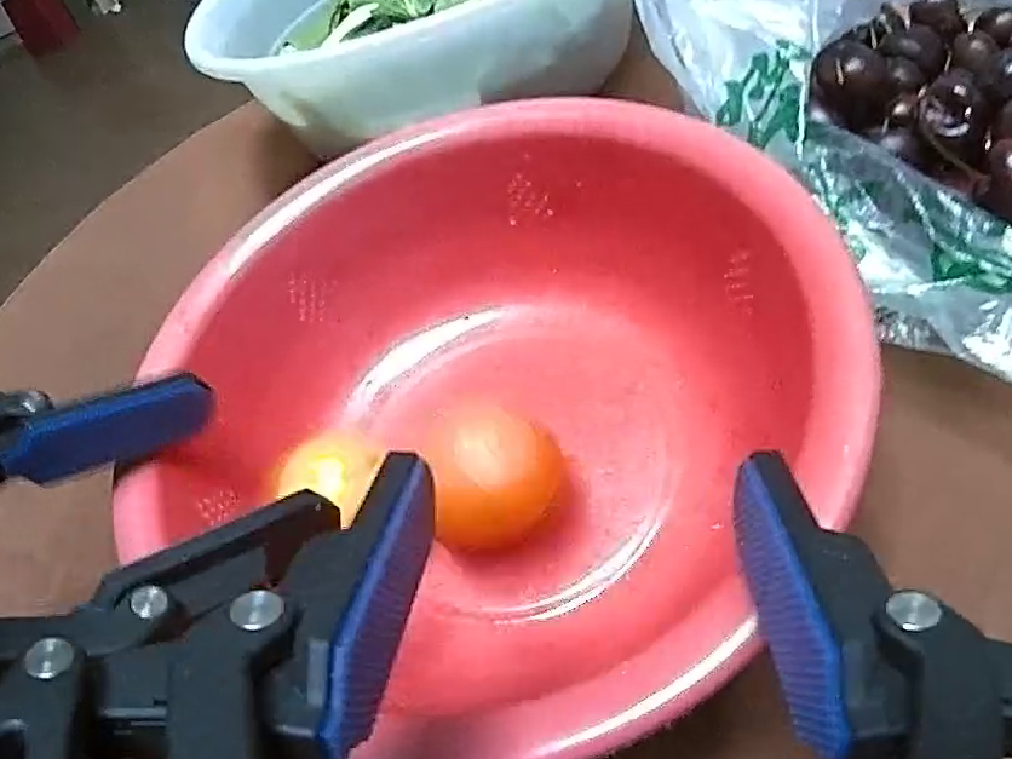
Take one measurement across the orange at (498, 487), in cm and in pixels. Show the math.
Real size ≈ 3.7 cm
Endpoints: (487, 404), (507, 545)
Apparent size = √((507 - 487)² + (545 - 404)²) = 142 px
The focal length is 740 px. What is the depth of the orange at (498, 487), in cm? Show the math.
Depth = focal length × real size / apparent size = 740 × 3.7 / 142 = 19.3 cm
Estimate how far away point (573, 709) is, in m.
0.11
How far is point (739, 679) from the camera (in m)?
0.16
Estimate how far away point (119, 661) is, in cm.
7.1
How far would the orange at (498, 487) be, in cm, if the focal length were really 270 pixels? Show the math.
Depth = focal length × real size / apparent size = 270 × 3.7 / 142 = 7.0 cm
